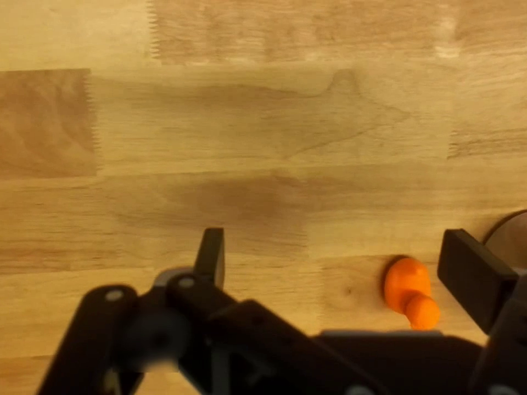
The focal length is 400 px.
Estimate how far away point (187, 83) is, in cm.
28.8
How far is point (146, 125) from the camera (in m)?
0.295
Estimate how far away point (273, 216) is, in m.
0.323
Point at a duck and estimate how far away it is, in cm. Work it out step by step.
Pixel: (405, 282)
Endpoints: (384, 301), (431, 288)
Span in the image = √((431 − 384)² + (301 − 288)²) = 49 px
Real span ≈ 3.8 cm
Distance = focal length × real span / span in the image = 400 × 3.8 / 49 = 31.0 cm
